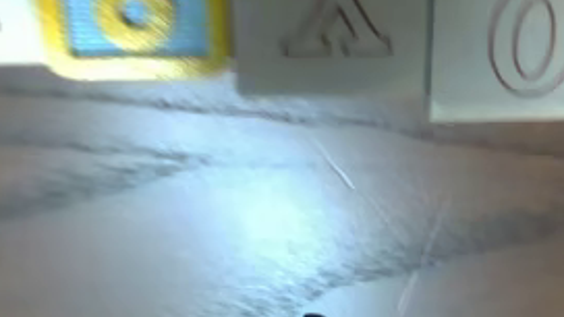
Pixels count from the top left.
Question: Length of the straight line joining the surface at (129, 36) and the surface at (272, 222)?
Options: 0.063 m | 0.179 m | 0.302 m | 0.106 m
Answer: 0.063 m

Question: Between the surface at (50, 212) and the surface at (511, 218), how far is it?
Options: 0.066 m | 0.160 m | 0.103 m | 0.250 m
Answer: 0.103 m

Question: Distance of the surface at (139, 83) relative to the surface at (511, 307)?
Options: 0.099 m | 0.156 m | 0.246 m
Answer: 0.099 m

